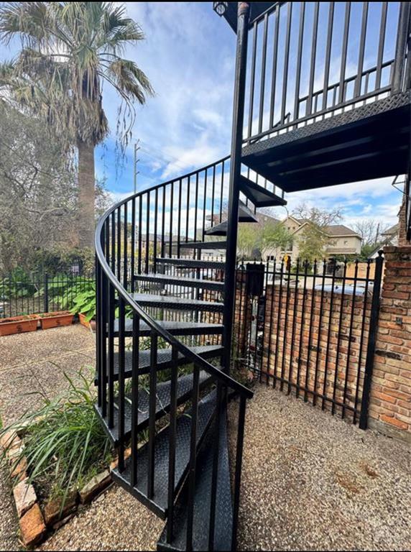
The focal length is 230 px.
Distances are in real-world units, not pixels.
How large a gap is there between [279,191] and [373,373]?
9.68ft

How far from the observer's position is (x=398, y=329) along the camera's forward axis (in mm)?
2125

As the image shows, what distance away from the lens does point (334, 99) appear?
2410mm

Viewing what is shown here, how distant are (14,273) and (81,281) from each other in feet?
7.48

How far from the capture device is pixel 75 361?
3494 mm

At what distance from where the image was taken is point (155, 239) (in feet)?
10.2

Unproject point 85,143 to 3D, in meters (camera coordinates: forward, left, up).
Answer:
(6.46, 3.35, 3.72)

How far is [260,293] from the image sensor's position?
3.11m

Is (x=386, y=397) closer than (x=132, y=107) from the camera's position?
Yes

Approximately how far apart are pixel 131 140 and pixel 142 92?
1197mm

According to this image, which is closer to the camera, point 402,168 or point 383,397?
point 383,397

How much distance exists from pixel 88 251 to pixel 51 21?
5228 mm

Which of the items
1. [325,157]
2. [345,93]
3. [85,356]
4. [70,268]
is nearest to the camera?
[345,93]

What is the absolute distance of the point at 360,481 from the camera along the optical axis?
5.64ft

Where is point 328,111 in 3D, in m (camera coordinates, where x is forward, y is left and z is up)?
(2.04, -1.08, 1.46)

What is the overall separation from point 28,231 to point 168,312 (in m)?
5.30

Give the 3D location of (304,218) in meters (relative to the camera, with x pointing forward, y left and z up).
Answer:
(17.98, -7.71, 4.45)

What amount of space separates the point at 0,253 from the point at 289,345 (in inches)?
304

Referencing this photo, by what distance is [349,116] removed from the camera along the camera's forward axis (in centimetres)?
196

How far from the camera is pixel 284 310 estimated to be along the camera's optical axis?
3.01 m

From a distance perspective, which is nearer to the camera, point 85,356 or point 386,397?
point 386,397

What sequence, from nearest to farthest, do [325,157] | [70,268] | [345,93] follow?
[345,93] → [325,157] → [70,268]

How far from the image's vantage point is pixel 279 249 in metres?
18.1
